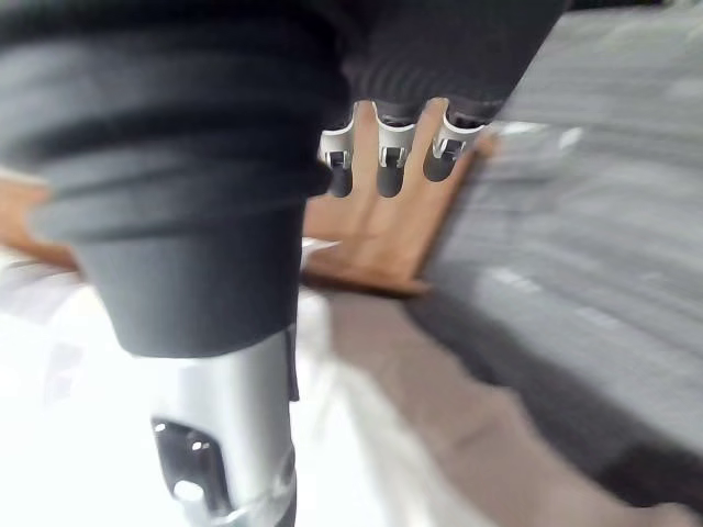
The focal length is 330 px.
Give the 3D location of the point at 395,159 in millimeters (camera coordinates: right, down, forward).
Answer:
(28, -61, 175)

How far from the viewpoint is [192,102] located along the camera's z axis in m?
0.042

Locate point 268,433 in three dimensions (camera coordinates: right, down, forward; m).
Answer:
(-0.014, 0.031, 0.066)

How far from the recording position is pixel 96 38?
0.121ft

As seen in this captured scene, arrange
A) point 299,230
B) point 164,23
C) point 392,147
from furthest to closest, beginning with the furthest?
point 392,147
point 299,230
point 164,23

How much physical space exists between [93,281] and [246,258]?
25 millimetres

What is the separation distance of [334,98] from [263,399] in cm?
5.5

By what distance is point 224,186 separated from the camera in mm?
47

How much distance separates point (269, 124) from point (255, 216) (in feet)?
0.045

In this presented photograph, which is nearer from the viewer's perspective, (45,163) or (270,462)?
(45,163)

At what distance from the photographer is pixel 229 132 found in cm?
4.6

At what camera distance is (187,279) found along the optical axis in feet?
0.170

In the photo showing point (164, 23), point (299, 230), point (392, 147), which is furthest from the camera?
point (392, 147)

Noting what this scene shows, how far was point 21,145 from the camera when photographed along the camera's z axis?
42 millimetres

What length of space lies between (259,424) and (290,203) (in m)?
0.042

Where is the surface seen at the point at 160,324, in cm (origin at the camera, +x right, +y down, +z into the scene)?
(-2.9, 0.8, 5.4)

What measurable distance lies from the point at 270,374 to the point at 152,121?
0.045m

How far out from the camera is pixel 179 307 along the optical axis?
0.054 meters

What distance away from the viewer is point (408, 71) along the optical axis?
70 mm

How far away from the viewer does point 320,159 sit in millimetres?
61

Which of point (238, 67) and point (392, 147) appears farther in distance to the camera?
point (392, 147)
